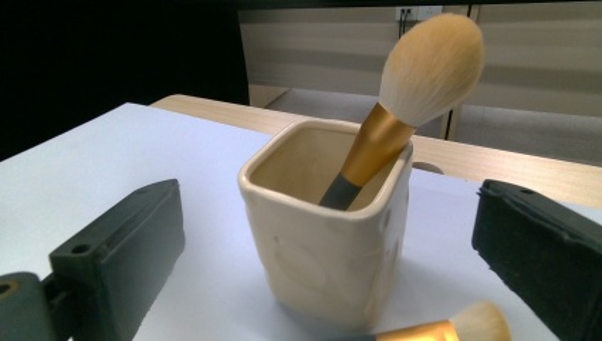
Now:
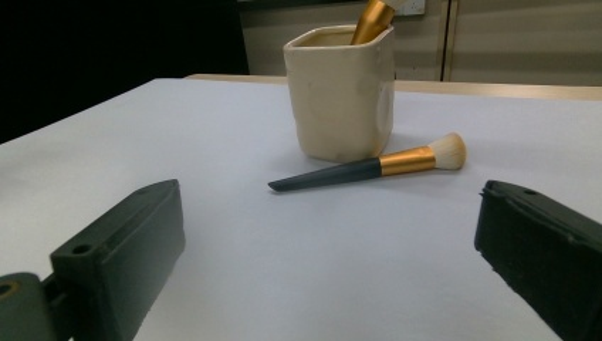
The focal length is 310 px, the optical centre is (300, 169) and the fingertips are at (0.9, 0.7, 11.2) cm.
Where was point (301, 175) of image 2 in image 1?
out of view
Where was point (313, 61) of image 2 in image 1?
[281, 216]
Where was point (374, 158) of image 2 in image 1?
[369, 335]
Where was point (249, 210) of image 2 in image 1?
out of view
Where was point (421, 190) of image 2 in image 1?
out of view
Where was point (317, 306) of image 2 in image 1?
out of view
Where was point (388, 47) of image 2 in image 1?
[400, 193]
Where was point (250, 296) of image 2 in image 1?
out of view
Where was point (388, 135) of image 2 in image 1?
[390, 287]
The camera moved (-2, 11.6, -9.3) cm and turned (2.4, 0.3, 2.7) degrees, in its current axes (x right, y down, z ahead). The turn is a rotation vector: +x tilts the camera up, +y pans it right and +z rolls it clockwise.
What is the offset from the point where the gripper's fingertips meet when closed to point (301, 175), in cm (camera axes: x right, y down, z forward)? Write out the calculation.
Match in image 1: out of view, so can't triangulate
Estimated depth ≈ 27.2 cm
Right of the camera = (x - centre x) * depth / focal length = (301 - 300) * 27.2 / 310 = 0.1 cm
Down from the camera = (y - centre y) * depth / focal length = (175 - 169) * 27.2 / 310 = 0.5 cm
Offset = (right, down, depth) - fingertips = (0.1, 0.5, 27.2) - (0.9, 0.7, 11.2) = (-0.8, -0.2, 16.0) cm
Between the fingers? no
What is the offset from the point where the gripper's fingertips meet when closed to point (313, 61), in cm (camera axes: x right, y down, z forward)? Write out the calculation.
Match in image 1: (281, 216)
Lens distortion: small
Corrected for the turn = (281, 216) rotated by (-2.4, -0.3, -2.7) degrees = (282, 230)
Disparity in y = 230 - 61 = 169 px
Pixels from centre = 230 - 169 = 61 px
Depth = (focal length * move down - pixels from centre * move ahead) / disparity = (310 * 11.6 - 61 * (-9.3)) / 169 = (3596 - (-567.3)) / 169 = 4163.3 / 169 = 24.6 cm
Right of the camera = (x - centre x) * depth / focal length = (313 - 300) * 24.6 / 310 = 1.0 cm
Down from the camera = (y - centre y) * depth / focal length = (61 - 169) * 24.6 / 310 = -8.6 cm
Offset = (right, down, depth) - fingertips = (1.0, -8.6, 24.6) - (0.9, 0.7, 11.2) = (0.1, -9.3, 13.4) cm
Between the fingers? no
